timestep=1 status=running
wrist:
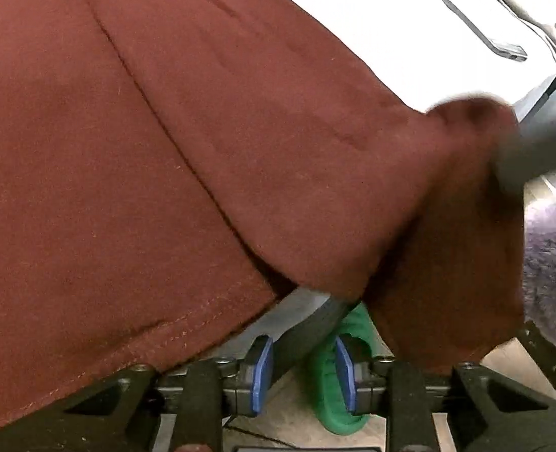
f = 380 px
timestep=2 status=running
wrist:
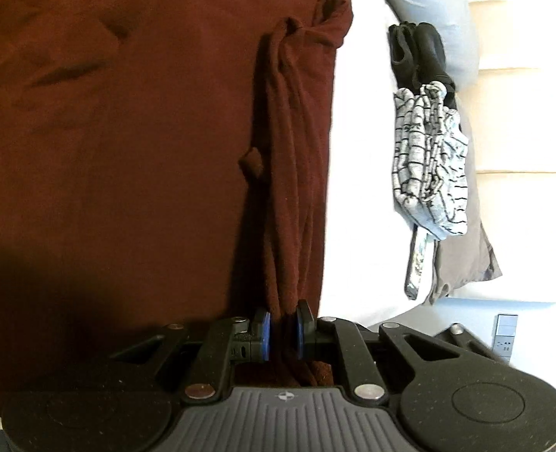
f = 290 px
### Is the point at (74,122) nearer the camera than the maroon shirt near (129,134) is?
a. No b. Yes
b

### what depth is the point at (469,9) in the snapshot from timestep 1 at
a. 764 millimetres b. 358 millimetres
b

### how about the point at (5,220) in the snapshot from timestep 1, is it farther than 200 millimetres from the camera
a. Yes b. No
b

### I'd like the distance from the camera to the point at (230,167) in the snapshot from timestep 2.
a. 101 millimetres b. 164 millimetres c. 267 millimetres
b

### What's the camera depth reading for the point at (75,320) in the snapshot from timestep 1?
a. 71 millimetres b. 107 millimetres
b

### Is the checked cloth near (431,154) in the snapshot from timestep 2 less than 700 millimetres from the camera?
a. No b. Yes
b

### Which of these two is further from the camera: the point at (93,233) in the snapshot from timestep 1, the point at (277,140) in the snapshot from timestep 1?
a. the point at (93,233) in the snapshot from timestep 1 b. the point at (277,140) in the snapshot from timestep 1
b

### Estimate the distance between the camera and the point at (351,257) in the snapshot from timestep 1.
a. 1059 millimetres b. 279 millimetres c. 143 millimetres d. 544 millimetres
c

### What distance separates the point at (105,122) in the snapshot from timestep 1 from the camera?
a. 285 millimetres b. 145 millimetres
b

